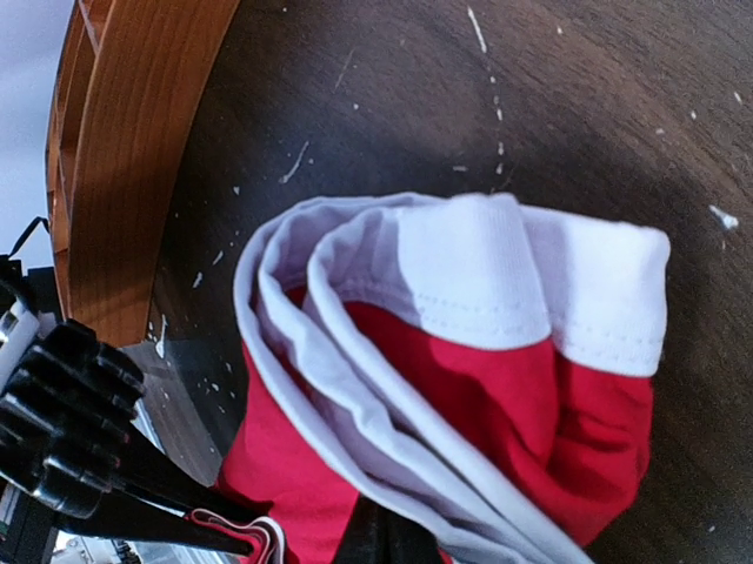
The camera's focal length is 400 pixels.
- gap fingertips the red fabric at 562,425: 5.1 cm
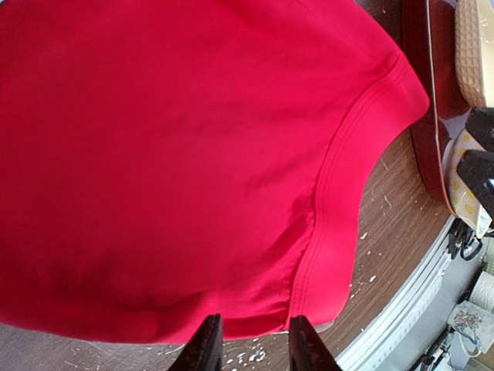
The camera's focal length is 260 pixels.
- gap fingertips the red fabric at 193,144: 7.3 cm
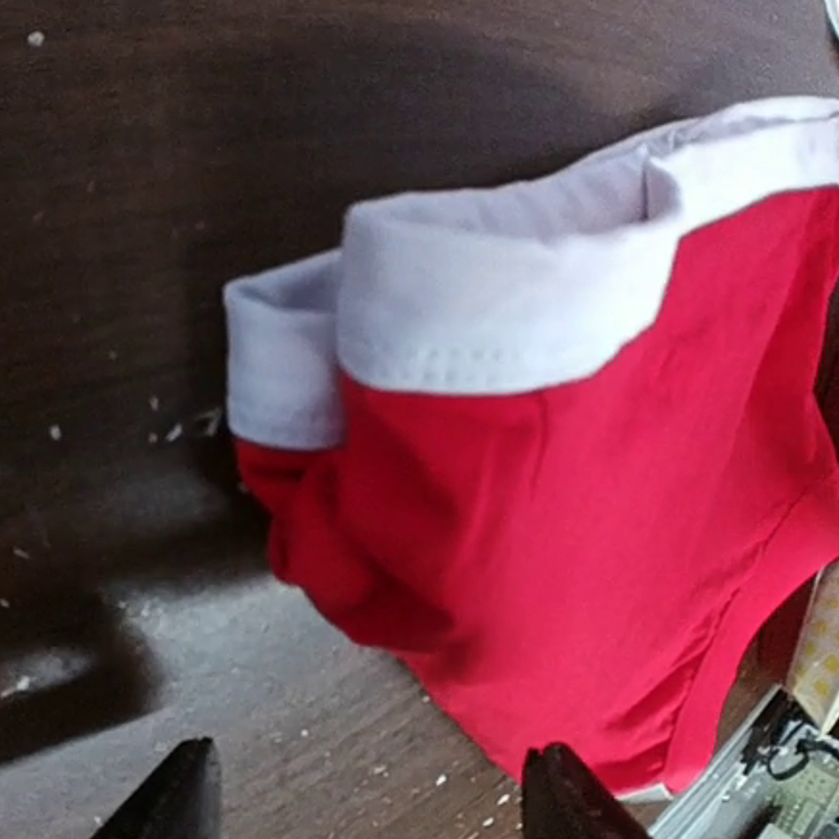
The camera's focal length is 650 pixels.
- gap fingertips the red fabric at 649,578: 10.2 cm
